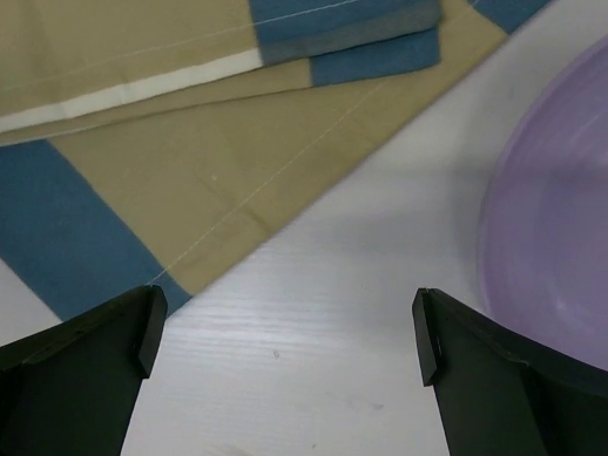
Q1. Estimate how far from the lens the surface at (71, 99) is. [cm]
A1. 23.7 centimetres.

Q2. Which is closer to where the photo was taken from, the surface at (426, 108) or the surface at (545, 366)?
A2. The surface at (545, 366).

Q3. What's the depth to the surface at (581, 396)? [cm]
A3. 6.4 centimetres.

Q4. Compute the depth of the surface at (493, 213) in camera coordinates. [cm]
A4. 21.3 centimetres.

